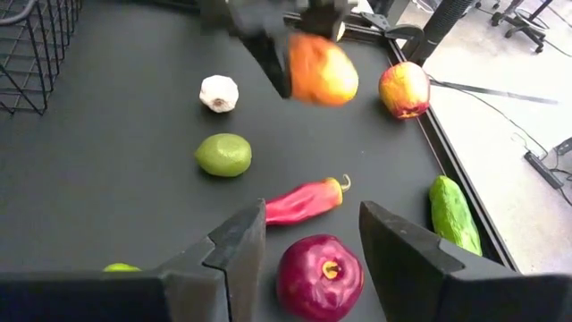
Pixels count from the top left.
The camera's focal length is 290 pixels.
* **the purple onion at [321, 276] depth from viewpoint (cm):** 22.2
* **the spot at [534, 46] farther than the spot at [494, 96] by (cm):** 87.2
* **depth to the spot at [186, 105] (cm):** 37.9
* **shallower of the spot at [147, 185] and the spot at [298, 122]:** spot at [147, 185]
* **the purple onion at [321, 276]–the spot at [324, 277] distance (cm):** 0.3
